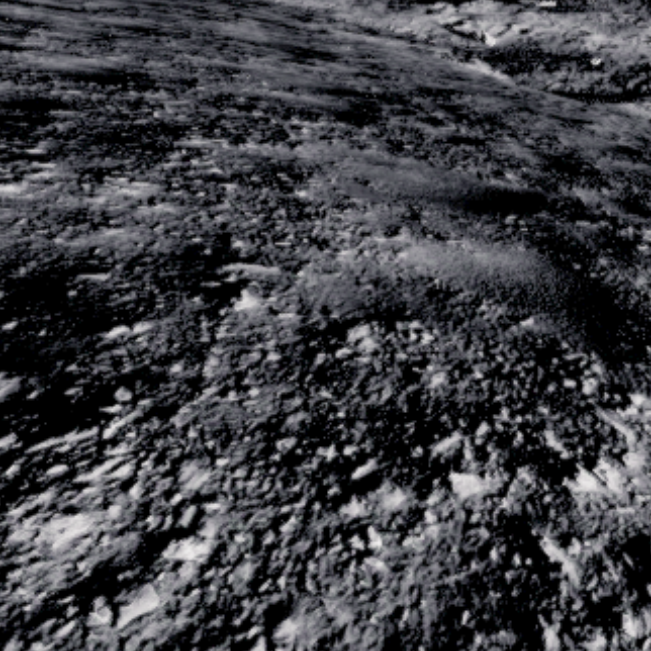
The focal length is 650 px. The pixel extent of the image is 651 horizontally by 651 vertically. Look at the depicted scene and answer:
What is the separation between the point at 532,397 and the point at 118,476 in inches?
41.6

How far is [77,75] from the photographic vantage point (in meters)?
4.77

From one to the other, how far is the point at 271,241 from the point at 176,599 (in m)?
1.59

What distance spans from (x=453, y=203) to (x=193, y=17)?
9789 mm

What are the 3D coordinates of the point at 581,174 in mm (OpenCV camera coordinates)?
(2436, -1437, 5763)

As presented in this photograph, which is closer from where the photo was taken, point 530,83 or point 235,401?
point 235,401

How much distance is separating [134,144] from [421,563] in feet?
9.03

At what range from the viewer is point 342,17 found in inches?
982

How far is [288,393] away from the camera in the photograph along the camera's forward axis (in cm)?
155

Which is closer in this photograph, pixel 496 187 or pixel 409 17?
pixel 496 187

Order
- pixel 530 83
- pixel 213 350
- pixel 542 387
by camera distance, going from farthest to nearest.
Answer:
1. pixel 530 83
2. pixel 542 387
3. pixel 213 350

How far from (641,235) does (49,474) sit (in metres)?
3.77

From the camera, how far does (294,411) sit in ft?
4.90

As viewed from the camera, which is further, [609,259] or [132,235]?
[609,259]

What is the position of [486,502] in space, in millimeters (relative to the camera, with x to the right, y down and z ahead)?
(330, 353, 1321)

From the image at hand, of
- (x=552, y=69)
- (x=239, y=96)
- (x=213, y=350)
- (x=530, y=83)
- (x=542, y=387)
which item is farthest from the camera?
(x=552, y=69)

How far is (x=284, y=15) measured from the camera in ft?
59.8

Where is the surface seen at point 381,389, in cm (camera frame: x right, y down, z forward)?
(15, 15, 164)

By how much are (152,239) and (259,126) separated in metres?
2.50

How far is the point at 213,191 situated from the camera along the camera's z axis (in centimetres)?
288

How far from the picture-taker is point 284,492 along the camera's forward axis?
1.26 metres

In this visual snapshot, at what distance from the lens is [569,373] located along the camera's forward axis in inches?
75.6

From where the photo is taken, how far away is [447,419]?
1571 millimetres
